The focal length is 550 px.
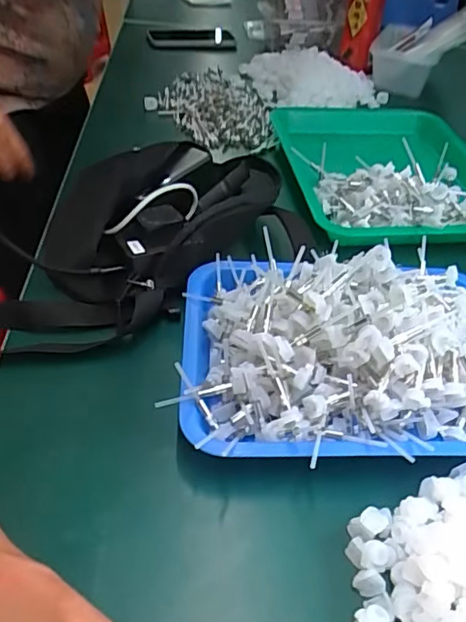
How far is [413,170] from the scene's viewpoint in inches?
25.21

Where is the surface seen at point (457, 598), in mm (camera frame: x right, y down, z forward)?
(127, 163, 291)

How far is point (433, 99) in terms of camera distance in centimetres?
101.2

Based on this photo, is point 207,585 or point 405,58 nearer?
point 207,585

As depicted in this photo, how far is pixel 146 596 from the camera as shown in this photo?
0.327m

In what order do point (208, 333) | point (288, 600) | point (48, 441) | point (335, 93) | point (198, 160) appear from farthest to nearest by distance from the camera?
point (335, 93)
point (198, 160)
point (208, 333)
point (48, 441)
point (288, 600)

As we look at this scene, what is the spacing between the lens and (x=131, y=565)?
1.120ft

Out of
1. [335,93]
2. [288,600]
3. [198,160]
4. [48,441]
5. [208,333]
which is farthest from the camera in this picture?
[335,93]

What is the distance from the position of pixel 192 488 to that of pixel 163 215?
28.6 cm

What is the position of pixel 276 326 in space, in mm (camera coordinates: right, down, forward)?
(33, 12, 414)

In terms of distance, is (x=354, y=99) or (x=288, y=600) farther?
(x=354, y=99)

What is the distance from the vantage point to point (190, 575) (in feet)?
1.117

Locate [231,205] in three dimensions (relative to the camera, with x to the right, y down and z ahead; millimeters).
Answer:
(-1, -99, 542)

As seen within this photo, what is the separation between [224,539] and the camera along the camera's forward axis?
36.0 centimetres

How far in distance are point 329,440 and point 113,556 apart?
0.533ft

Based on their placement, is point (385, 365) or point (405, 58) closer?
point (385, 365)

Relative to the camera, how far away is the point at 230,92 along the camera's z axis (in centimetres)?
90.5

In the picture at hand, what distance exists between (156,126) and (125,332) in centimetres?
46.5

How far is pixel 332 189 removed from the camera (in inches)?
25.76

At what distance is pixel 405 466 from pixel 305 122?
0.595 metres

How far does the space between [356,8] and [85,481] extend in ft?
3.038

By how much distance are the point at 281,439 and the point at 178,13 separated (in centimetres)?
125.9

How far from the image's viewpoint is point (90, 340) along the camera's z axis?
1.624 ft
